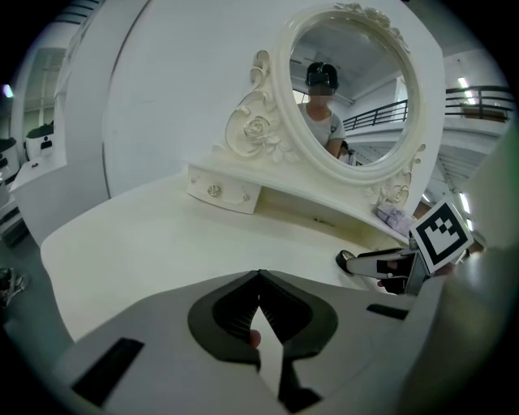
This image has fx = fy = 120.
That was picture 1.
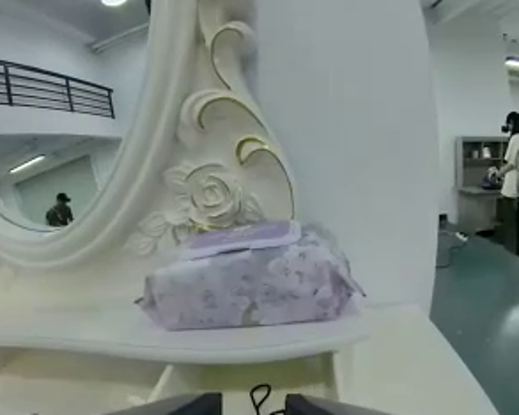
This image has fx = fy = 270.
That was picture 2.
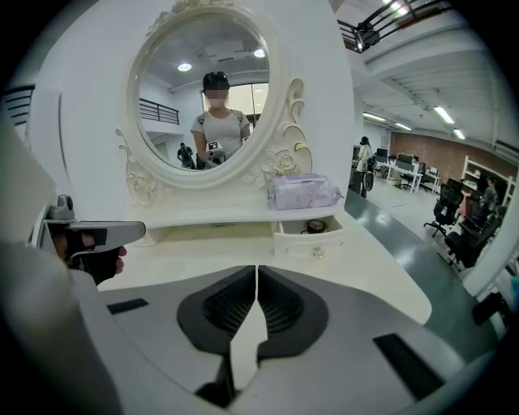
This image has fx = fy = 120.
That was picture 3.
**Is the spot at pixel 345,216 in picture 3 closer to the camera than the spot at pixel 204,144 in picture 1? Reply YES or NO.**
NO

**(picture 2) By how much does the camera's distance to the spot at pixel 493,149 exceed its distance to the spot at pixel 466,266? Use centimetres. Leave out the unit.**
78.9

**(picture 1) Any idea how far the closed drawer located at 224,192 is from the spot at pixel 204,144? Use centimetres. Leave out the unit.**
20.3

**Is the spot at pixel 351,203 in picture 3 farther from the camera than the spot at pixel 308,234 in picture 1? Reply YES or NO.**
YES

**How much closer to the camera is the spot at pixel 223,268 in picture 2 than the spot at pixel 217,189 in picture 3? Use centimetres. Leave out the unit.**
17.7

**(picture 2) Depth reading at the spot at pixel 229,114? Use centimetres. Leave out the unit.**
27.2

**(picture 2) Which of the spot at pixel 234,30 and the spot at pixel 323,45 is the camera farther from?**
spot at pixel 323,45

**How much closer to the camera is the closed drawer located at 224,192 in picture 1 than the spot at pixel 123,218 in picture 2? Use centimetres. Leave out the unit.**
4.9

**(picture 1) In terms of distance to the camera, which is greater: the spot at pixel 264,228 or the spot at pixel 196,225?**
spot at pixel 264,228

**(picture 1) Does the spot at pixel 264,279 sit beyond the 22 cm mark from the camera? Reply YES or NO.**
NO

